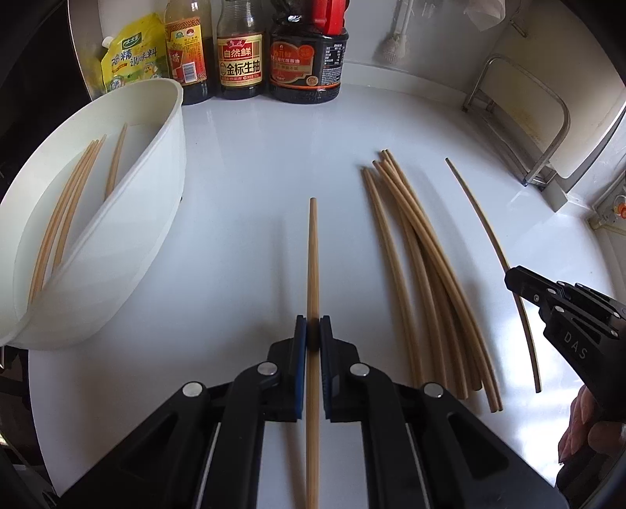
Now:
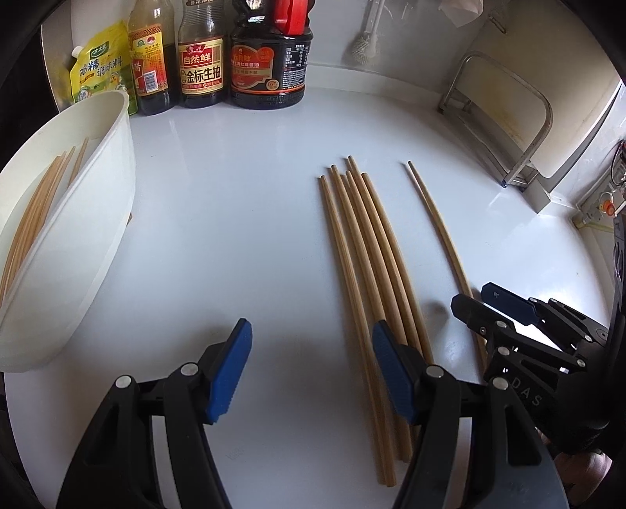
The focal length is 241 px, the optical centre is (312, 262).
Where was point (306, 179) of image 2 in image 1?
[350, 171]
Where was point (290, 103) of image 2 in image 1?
[327, 99]
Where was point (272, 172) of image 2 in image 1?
[318, 162]
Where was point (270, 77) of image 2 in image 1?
[310, 74]
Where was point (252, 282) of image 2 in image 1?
[307, 259]
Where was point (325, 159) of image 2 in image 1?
[364, 153]
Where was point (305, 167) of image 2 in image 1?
[346, 160]
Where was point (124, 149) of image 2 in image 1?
[181, 133]
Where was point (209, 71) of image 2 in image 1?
[250, 64]
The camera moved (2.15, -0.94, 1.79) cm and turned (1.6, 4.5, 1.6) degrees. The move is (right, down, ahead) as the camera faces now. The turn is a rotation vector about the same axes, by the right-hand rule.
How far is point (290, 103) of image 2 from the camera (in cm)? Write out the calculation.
In image 1: (327, 99)
Lens distortion: too large to triangulate
Depth ≈ 25.8 cm
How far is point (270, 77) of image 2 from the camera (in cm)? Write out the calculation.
In image 1: (310, 74)
Lens distortion: too large to triangulate
Depth ≈ 21.3 cm
